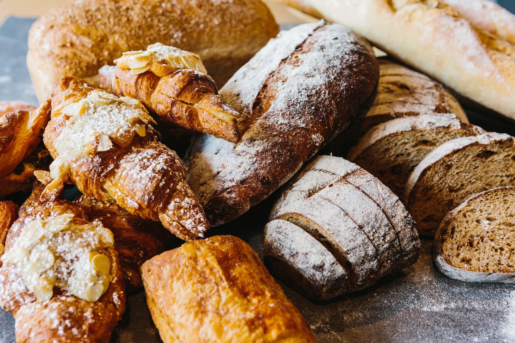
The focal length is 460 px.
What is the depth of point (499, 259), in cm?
40.5
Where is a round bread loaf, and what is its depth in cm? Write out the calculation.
Location: (282, 115)
Edges: (202, 204), (354, 33)
Apparent size = √((354 − 202)² + (204 − 33)²) = 229 px
Actual size ≈ 21.1 cm
Depth = focal length × actual size ÷ apparent size = 460 × 21.1 ÷ 229 = 42.4 cm
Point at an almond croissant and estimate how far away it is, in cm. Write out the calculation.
Location: (117, 158)
Edges: (52, 102), (205, 230)
Apparent size = √((205 − 52)² + (230 − 102)²) = 199 px
Actual size ≈ 15.8 cm
Depth = focal length × actual size ÷ apparent size = 460 × 15.8 ÷ 199 = 36.5 cm
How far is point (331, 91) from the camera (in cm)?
43.6
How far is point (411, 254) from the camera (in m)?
0.387
